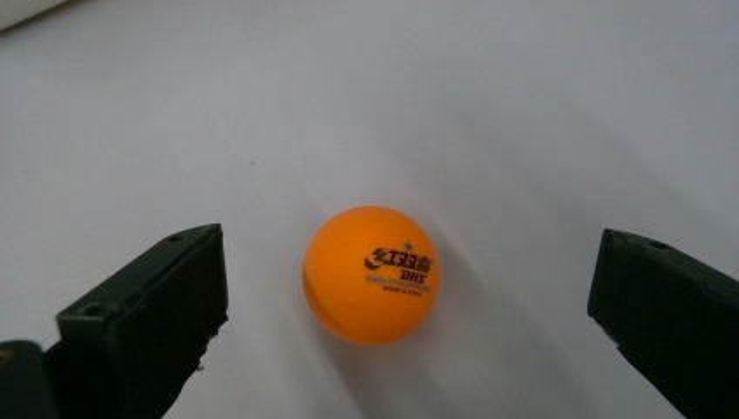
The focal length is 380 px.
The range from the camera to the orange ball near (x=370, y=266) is 96 mm.
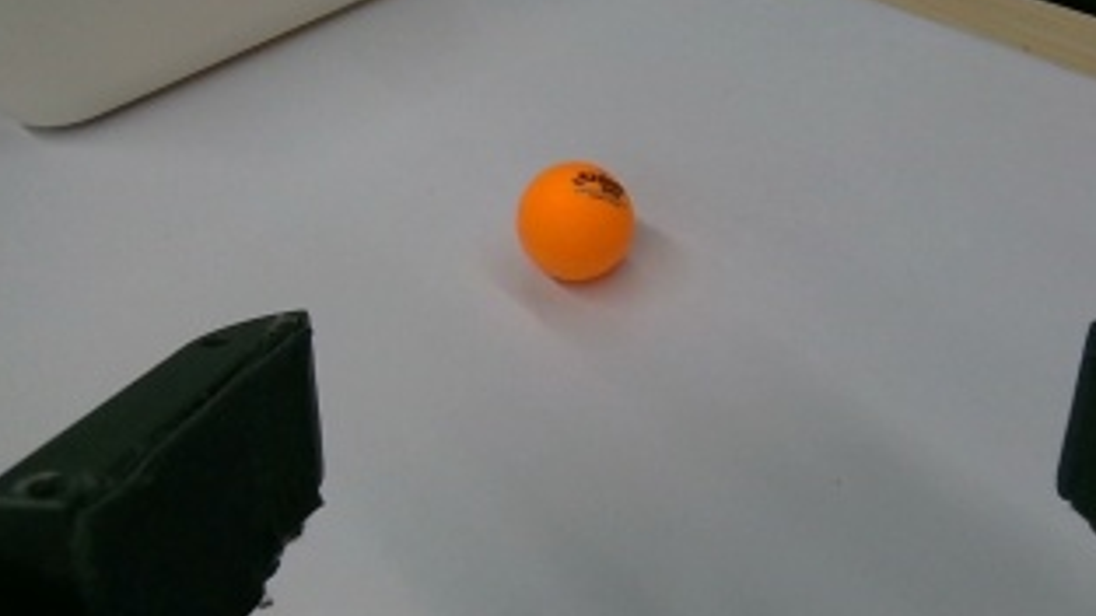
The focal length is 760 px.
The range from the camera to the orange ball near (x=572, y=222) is 243 mm.
